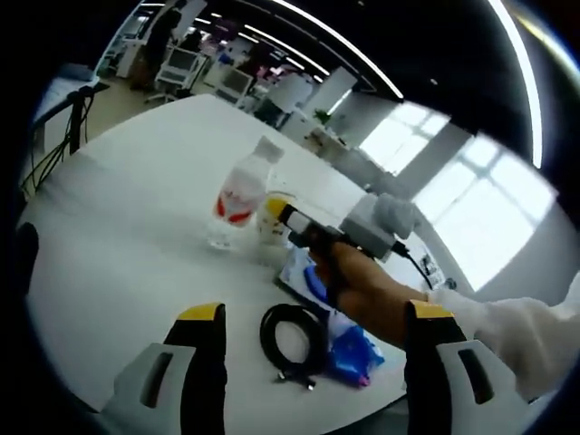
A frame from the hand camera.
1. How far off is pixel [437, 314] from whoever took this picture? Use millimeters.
80 millimeters
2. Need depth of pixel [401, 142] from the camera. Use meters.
3.301 meters
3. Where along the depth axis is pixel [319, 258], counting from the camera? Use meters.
0.243 meters
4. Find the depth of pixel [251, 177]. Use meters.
0.206 meters
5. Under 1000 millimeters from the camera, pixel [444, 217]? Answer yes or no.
no
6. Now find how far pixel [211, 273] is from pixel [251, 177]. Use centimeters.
14.0 centimeters
